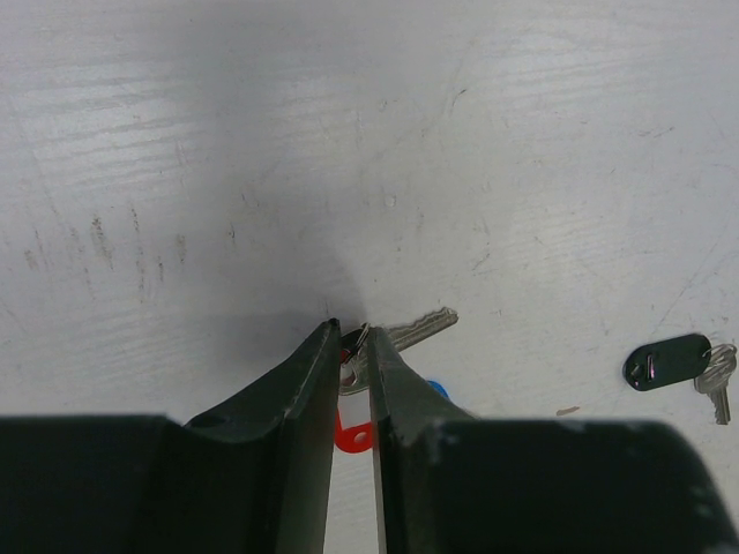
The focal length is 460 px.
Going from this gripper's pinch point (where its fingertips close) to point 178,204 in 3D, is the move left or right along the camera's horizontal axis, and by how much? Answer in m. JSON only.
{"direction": "left", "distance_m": 0.049}

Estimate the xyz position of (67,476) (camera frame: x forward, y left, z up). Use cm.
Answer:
(3.1, 2.1, -1.4)

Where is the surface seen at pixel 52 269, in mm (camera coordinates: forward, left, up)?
(126, 89, 4)

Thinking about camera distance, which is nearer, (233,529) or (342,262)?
(233,529)

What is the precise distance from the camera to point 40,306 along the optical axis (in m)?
0.13

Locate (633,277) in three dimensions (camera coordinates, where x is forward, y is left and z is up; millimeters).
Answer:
(189, -112, 2)

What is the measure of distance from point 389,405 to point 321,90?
92 mm

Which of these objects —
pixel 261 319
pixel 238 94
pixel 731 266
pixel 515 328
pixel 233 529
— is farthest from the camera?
pixel 731 266

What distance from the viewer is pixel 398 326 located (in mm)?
165

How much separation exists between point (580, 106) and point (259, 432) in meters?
0.15

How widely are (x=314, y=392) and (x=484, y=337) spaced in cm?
10.1

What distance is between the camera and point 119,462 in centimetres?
3.2

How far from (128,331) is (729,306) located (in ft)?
0.84

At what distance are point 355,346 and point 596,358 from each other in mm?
113

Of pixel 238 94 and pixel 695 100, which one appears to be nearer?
pixel 238 94

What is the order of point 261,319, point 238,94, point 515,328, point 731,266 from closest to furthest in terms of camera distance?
point 238,94 → point 261,319 → point 515,328 → point 731,266

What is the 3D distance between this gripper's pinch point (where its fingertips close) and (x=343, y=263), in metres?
0.02

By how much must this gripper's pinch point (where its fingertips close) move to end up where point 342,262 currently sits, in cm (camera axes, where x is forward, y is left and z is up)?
(0.1, 0.3, 2.4)

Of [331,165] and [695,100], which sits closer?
[331,165]

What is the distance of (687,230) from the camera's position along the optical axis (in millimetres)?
188

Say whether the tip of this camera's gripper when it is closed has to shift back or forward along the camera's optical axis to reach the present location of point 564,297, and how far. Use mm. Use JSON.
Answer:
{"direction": "forward", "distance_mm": 33}

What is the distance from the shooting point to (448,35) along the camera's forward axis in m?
0.13

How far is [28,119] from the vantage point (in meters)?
0.11

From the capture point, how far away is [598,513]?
0.097ft

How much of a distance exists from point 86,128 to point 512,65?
4.94 inches

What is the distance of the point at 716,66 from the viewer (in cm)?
16.4

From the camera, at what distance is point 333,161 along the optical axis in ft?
0.45
